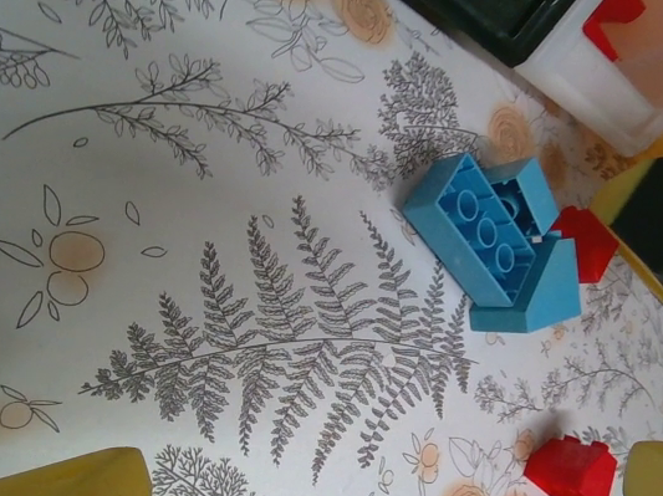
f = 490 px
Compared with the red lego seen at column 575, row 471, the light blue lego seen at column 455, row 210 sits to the left in the photo.
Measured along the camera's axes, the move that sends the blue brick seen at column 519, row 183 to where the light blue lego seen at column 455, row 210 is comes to 3.0 cm left, 1.4 cm down and 1.3 cm back.
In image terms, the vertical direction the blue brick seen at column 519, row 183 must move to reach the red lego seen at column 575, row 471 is down.
